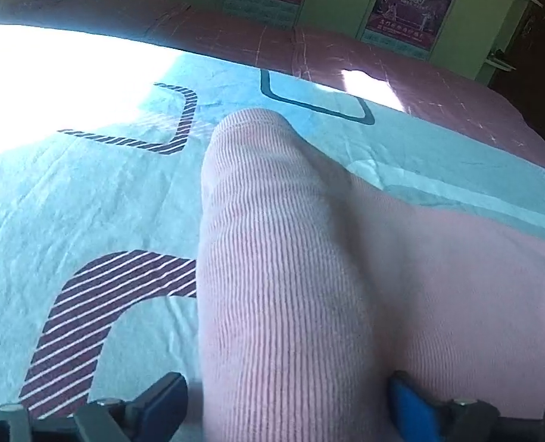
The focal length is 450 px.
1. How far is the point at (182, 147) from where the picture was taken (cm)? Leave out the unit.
28.1
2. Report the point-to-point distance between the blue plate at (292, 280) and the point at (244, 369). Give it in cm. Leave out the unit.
no blue plate in view
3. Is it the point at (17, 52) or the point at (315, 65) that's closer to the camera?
point at (17, 52)
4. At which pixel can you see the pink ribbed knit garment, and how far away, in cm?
(291, 290), 13.2 centimeters
